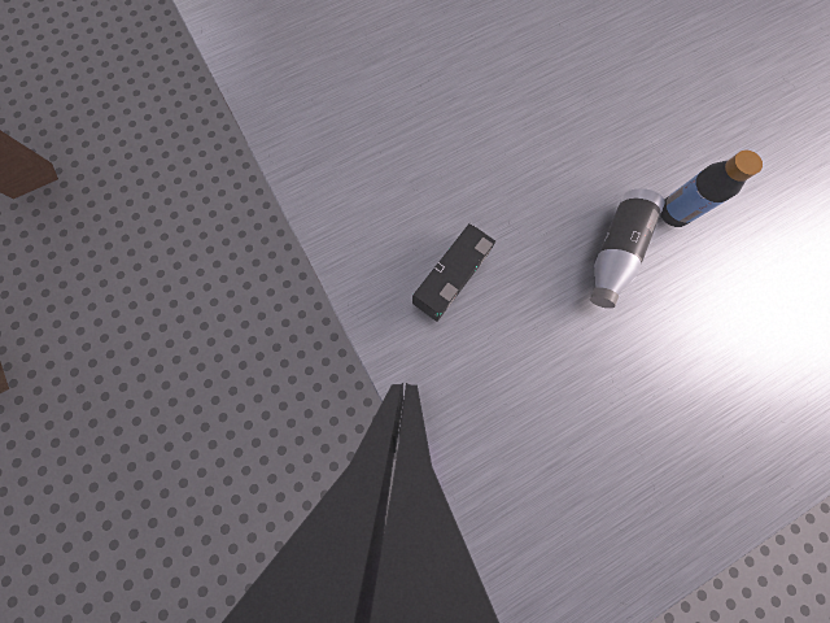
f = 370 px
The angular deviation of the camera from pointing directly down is 12°.
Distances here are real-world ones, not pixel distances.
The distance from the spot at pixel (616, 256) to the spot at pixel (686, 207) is 5 in.
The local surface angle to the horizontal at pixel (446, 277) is 0°.
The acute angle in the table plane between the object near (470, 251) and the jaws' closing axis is 54°.
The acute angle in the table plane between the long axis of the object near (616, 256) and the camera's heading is 23°.
